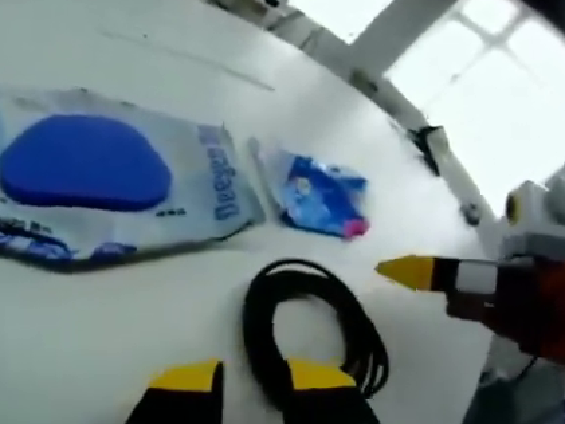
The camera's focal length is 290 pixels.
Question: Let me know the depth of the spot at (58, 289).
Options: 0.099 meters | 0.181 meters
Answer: 0.099 meters

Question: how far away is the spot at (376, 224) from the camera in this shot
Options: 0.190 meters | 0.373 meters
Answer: 0.373 meters

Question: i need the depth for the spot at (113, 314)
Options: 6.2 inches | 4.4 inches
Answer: 4.4 inches

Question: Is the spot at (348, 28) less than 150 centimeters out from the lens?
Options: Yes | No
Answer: No

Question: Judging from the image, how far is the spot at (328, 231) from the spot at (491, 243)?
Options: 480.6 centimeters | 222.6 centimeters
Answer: 222.6 centimeters

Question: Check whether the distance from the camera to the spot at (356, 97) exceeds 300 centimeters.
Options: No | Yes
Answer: No

